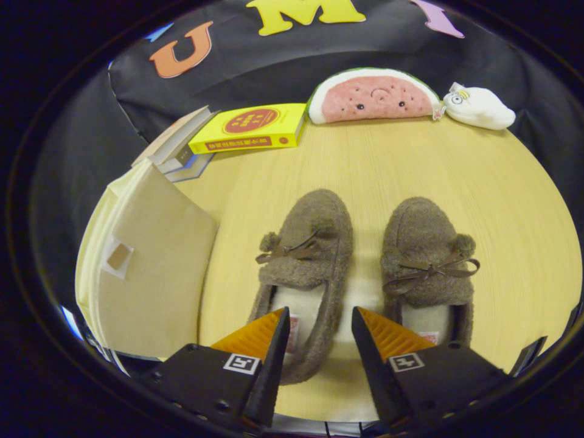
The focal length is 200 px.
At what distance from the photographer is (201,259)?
25.4 centimetres

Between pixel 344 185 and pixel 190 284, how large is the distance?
271mm

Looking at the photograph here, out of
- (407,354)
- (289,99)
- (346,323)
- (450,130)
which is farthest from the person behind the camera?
(289,99)

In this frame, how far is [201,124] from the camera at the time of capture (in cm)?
47.1

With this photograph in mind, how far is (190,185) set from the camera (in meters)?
0.41

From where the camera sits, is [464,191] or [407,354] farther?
[464,191]

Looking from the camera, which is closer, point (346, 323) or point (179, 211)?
point (346, 323)

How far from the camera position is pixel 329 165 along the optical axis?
1.033ft

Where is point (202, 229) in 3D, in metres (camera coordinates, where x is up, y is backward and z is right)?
(-0.016, -0.264, -0.131)

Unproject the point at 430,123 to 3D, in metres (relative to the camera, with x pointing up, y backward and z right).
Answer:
(0.274, -0.331, 0.320)

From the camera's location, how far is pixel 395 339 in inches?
3.06

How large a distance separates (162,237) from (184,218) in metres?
0.05

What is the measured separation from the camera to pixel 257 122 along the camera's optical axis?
1.277ft

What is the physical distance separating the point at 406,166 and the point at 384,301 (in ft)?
0.79

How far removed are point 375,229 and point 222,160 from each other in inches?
15.15

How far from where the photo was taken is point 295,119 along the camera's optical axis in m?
0.38

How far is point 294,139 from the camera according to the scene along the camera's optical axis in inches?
14.16

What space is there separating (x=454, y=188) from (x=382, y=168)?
0.401 feet

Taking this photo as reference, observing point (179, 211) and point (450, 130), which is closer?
point (179, 211)

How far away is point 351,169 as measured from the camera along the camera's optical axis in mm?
295

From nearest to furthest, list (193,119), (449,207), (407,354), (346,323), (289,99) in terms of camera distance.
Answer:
(407,354)
(346,323)
(449,207)
(193,119)
(289,99)

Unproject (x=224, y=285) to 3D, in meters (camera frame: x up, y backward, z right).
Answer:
(-0.097, -0.235, -0.092)

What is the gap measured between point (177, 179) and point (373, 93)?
50.5cm
